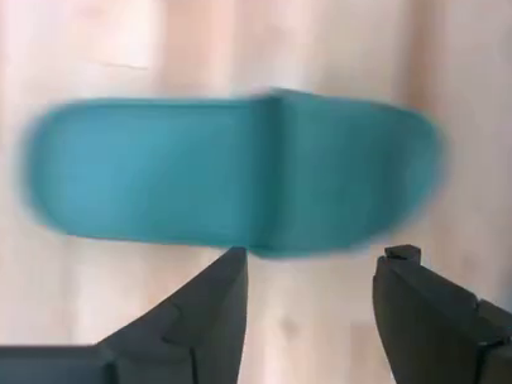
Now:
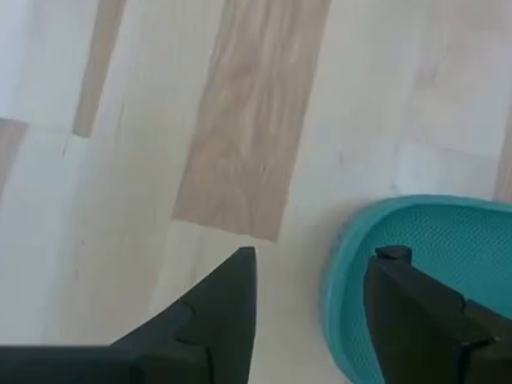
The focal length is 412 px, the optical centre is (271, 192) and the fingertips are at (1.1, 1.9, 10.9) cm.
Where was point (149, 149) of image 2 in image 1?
out of view
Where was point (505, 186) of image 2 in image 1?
[157, 86]
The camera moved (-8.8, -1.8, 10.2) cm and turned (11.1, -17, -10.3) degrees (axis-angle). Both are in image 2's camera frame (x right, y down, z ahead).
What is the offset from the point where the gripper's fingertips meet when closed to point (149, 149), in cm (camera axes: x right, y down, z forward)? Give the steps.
Same point in image 1: out of view, so can't triangulate
Depth by eye ≈ 18.6 cm
Right of the camera = (x − centre x) × depth / focal length = (149 − 271) × 18.6 / 412 = -5.5 cm
Down from the camera = (y − centre y) × depth / focal length = (149 − 192) × 18.6 / 412 = -1.9 cm
Offset = (right, down, depth) − fingertips = (-5.5, -1.9, 18.6) − (1.1, 1.9, 10.9) = (-6.6, -3.8, 7.7) cm
Between the fingers? no
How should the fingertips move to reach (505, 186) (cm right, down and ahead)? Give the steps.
Same point in image 1: (157, 86)
Lens distortion: small
With the camera's turn undone = (157, 86) rotated by (-11.1, 17, 10.3) degrees = (296, 163)
Parallax in x = 296 − 505 = -209 px
Pixels from centre = 296 − 271 = 25 px
Depth = (focal length × move right − pixels from centre × move ahead) / parallax = (412 × (-8.8) − 25 × 10.2) / (-209) = (-3625.6 − 255) / (-209) = -3880.6 / (-209) = 18.6 cm
Right of the camera = (x − centre x) × depth / focal length = (505 − 271) × 18.6 / 412 = 10.6 cm
Down from the camera = (y − centre y) × depth / focal length = (186 − 192) × 18.6 / 412 = -0.3 cm
Offset = (right, down, depth) − fingertips = (10.6, -0.3, 18.6) − (1.1, 1.9, 10.9) = (9.5, -2.2, 7.7) cm
Between the fingers? no
